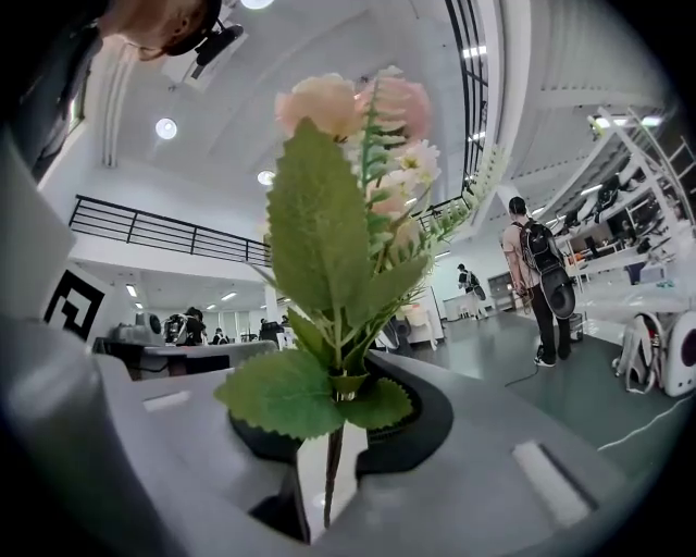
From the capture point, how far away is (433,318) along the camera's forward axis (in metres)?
3.106

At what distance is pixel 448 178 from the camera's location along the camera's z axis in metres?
5.329

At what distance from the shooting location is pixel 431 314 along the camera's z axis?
313.7 cm
